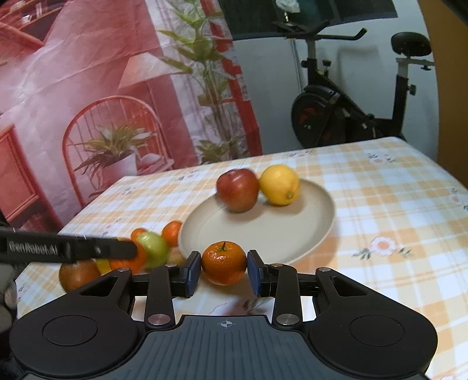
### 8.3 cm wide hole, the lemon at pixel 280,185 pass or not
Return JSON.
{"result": true}

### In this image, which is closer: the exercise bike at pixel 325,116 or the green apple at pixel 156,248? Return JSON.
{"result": "green apple"}

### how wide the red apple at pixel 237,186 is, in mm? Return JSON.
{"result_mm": 57}

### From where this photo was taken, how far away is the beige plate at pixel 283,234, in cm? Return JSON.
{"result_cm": 24.9}

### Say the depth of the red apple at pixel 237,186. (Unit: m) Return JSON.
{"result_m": 0.282}

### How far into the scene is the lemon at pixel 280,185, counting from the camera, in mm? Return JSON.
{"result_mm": 270}

